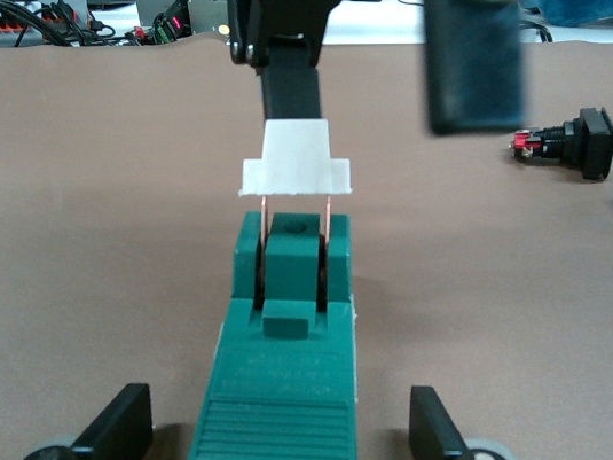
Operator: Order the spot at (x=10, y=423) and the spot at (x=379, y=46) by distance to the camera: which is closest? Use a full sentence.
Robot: In the comparison between the spot at (x=10, y=423) and the spot at (x=379, y=46), the closer to the camera is the spot at (x=10, y=423).
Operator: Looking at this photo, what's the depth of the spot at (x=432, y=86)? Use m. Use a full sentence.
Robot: The range from the camera to the spot at (x=432, y=86) is 0.117 m.
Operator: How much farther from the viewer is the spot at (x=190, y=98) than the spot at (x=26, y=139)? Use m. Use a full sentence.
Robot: The offset in depth of the spot at (x=190, y=98) relative to the spot at (x=26, y=139) is 0.084 m.
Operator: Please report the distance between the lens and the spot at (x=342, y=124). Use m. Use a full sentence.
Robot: In camera coordinates, the spot at (x=342, y=124) has a depth of 0.381 m.
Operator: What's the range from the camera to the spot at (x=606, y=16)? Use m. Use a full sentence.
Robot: The distance between the lens and the spot at (x=606, y=16) is 0.759 m.
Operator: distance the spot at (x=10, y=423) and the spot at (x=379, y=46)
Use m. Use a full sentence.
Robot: The actual distance between the spot at (x=10, y=423) and the spot at (x=379, y=46) is close to 0.609 m.
